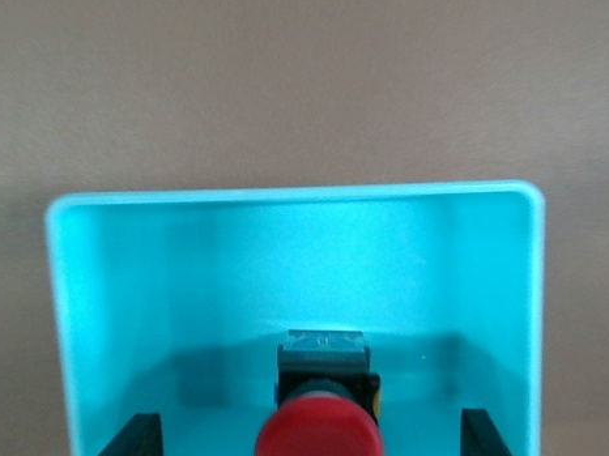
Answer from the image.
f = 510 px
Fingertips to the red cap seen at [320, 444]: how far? Approx. 2 centimeters.
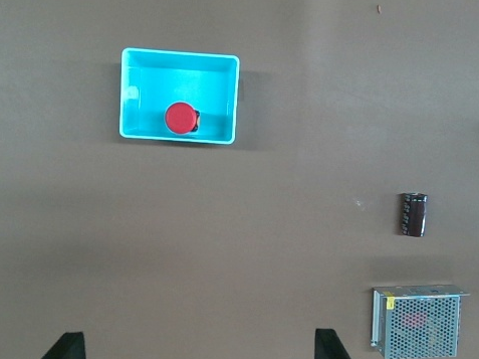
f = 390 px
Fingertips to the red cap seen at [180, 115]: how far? Approx. 35 centimeters.
